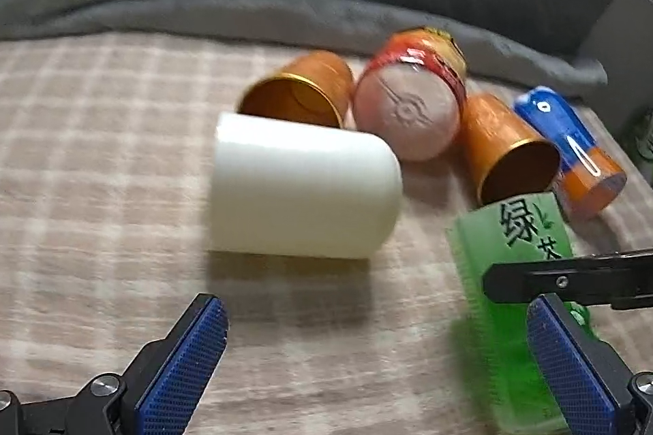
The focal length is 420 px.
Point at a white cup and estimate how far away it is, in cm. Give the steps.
Location: (292, 190)
Edge pixels: (211, 180), (401, 198)
Span in pixels = sqrt((401 - 211)**2 + (198 - 180)**2) = 191 px
Real span ~ 9.3 cm
Depth = focal length * real span / span in pixels = 420 * 9.3 / 191 = 20.5 cm
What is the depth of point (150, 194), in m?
0.229
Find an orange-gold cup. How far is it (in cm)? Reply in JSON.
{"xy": [311, 88], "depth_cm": 24.9}
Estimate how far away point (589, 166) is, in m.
0.315
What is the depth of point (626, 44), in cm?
57.4
